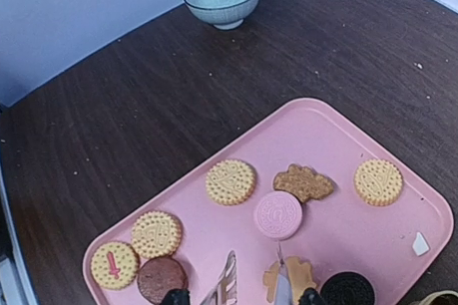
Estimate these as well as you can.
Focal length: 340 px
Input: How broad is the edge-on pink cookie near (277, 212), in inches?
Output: 1.7 inches.
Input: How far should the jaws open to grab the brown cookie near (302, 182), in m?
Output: 0.030 metres.
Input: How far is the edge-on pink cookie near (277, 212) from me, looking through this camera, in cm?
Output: 29.3 centimetres.
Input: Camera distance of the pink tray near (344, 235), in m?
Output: 0.280 metres.
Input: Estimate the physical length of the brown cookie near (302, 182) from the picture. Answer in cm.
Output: 5.1 centimetres.
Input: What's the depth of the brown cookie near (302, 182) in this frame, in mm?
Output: 308 millimetres.
